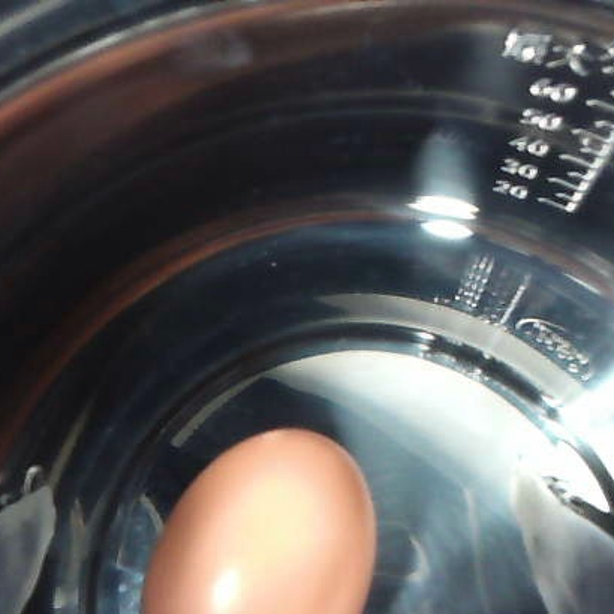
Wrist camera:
Prompt: Could you tell me how far to the left or right the brown egg near column 259, row 569 is from the fingers (millimetres)?
Response: 5 to the left

Prompt: In the wrist-mounted camera's picture, how far above or below the tool's aim does the brown egg near column 259, row 569 appear (millimetres)?
Response: 4 down

